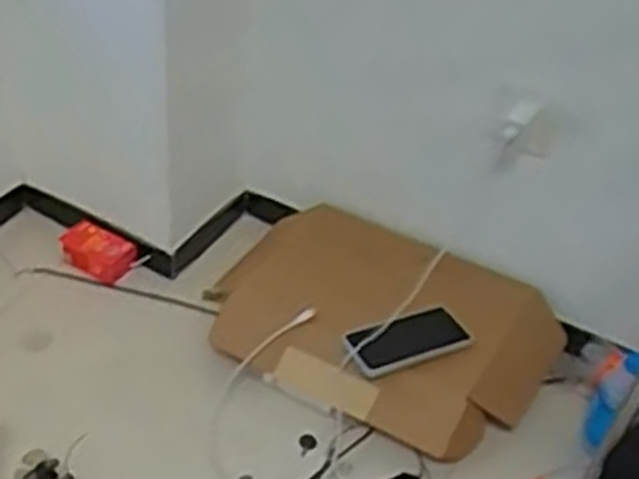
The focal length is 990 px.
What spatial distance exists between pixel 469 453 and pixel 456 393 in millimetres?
79

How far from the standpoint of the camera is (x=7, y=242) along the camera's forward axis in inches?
60.63

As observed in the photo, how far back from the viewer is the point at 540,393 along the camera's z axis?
1387 mm

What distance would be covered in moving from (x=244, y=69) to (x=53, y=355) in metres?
0.601

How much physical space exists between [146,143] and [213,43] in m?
0.206

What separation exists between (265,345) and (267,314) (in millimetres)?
49

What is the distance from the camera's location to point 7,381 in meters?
1.335

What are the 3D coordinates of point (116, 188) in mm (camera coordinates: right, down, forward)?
(-353, -88, 1703)

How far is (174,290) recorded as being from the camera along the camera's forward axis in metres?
1.475

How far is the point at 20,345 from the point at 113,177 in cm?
39.8

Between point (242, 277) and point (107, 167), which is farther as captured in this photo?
point (107, 167)

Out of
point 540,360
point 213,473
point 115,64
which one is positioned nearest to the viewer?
point 213,473

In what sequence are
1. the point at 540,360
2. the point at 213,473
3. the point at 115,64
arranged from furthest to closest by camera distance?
the point at 115,64
the point at 540,360
the point at 213,473

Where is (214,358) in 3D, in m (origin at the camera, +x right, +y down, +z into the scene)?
(-0.143, 0.163, 1.343)

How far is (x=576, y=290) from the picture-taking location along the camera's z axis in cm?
141.3

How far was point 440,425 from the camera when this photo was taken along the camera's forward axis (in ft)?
4.134

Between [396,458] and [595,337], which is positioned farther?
[595,337]

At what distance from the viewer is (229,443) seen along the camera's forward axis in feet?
4.113

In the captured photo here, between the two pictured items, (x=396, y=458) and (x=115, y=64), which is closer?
(x=396, y=458)

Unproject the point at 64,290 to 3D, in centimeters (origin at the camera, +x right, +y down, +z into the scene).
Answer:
(-38.7, 7.7, 148.1)

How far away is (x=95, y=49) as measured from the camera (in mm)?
1533

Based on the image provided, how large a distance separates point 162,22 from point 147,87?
0.380 feet

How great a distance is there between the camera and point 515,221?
4.541 feet
